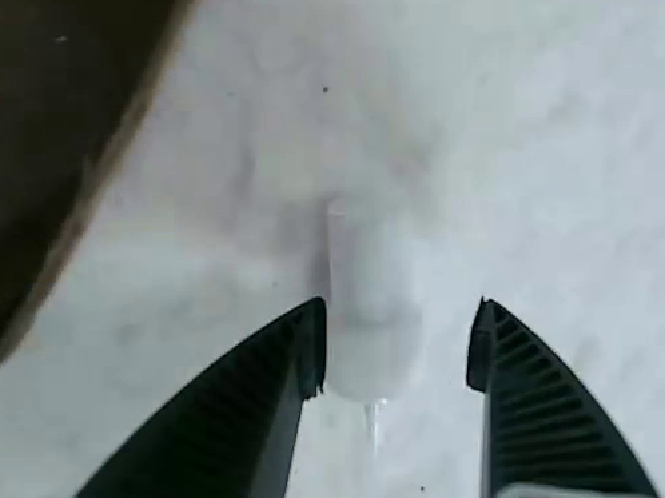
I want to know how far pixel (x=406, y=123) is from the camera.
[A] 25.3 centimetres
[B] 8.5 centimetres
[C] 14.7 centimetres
[C]

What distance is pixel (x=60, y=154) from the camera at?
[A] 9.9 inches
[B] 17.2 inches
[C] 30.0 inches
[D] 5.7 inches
[D]

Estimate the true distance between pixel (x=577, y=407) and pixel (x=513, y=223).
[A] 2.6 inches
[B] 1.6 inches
[A]

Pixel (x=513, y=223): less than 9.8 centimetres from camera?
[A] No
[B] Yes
[A]

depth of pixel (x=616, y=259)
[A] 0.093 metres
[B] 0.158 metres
[B]

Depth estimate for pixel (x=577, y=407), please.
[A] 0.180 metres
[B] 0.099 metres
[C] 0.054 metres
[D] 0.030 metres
[B]

